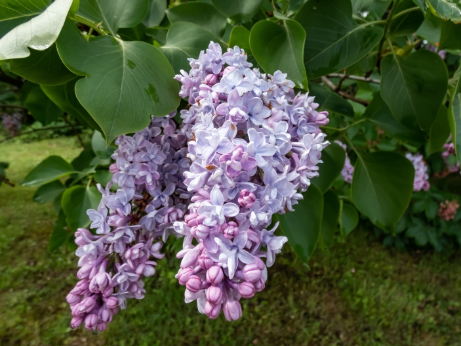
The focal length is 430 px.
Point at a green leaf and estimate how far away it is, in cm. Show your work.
Pixel: (119, 81)
Edges: (60, 39), (166, 113)
Size in pixels = √((166 − 60)² + (113 − 39)²) = 129 px
True size ≈ 7.5 cm
Distance from the camera = focal length × true size ÷ size in pixels = 430 × 7.5 ÷ 129 = 25.0 cm
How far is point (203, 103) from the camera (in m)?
0.237
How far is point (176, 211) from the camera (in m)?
0.277
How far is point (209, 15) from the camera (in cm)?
35.2
